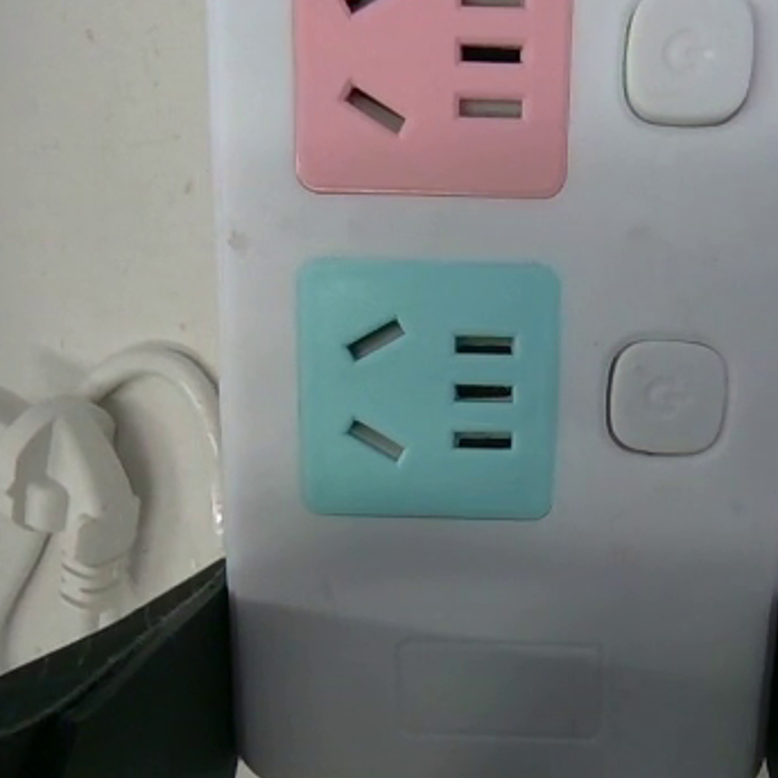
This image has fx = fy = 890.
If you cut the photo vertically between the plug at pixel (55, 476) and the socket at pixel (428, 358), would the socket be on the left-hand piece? No
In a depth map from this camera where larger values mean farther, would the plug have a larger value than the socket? Yes
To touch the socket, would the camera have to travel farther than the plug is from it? No
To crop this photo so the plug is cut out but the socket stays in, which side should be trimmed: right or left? Left
